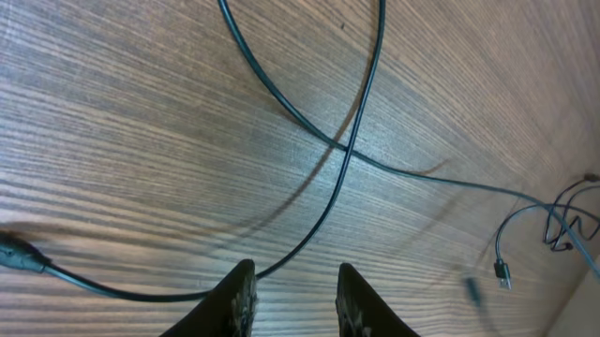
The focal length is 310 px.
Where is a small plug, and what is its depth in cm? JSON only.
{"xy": [22, 256], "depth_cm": 12.7}
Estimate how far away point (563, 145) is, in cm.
37.5
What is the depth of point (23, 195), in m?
0.121
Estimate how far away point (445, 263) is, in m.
0.327
